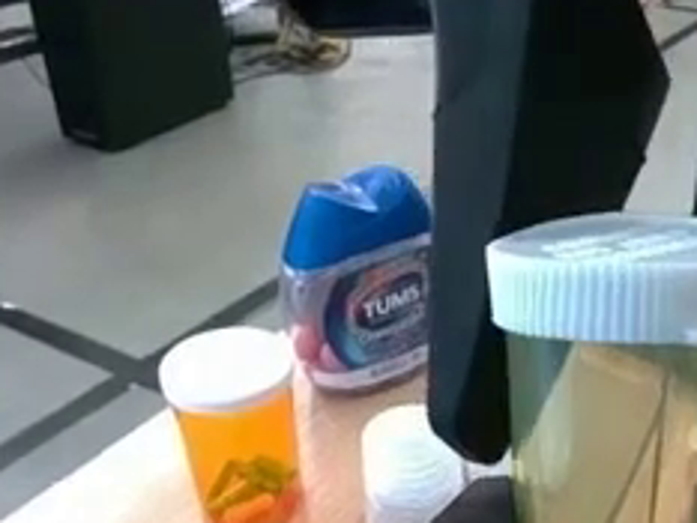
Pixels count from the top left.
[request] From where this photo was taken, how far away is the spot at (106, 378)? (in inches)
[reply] 88.4 inches
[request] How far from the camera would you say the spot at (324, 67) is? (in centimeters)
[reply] 410.8 centimeters
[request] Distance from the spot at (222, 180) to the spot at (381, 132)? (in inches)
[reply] 23.9 inches
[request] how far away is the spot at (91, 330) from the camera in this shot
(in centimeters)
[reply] 243.1 centimeters
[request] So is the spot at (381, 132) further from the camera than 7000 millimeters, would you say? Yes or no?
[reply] No
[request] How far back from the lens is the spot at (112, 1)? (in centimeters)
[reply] 324.7 centimeters
